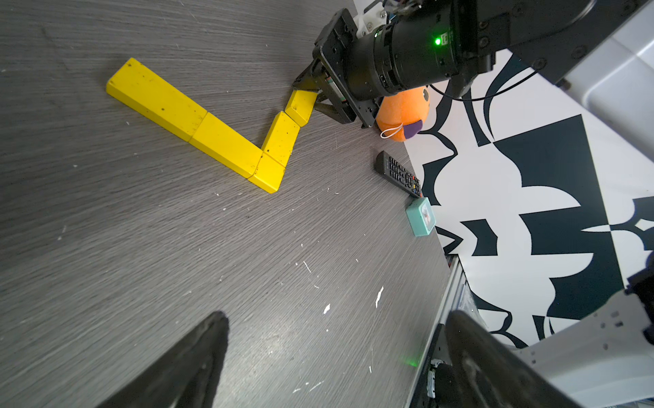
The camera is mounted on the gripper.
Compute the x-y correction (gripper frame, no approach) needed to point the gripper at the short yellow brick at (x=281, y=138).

Go 6.0 centimeters to the left and 2.5 centimeters up.

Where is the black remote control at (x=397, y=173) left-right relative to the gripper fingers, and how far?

Should be 12.6 centimeters to the right.

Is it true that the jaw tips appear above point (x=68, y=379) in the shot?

Yes.

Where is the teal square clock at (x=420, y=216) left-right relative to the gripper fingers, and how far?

Should be 17.8 centimeters to the right.

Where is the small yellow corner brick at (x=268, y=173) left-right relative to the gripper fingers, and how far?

Should be 6.9 centimeters to the left.

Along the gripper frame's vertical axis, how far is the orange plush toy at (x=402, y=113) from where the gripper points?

The gripper's vertical error to the orange plush toy at (x=402, y=113), expressed in its own frame, is 3.1 centimeters up.

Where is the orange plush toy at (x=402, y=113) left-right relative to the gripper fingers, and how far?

Should be 11.7 centimeters to the right.

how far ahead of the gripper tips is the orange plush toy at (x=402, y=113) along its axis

Still 33.8 centimeters.

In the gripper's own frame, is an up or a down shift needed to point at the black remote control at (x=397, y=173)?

Shift down.

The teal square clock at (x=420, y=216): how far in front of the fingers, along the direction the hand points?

33.3 centimeters along the approach axis.

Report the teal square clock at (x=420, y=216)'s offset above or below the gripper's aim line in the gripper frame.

The up/down offset of the teal square clock at (x=420, y=216) from the tool axis, in the gripper's frame, is 15.4 centimeters down.

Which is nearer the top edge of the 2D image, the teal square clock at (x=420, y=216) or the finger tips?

The teal square clock at (x=420, y=216) is closer to the top edge than the finger tips.

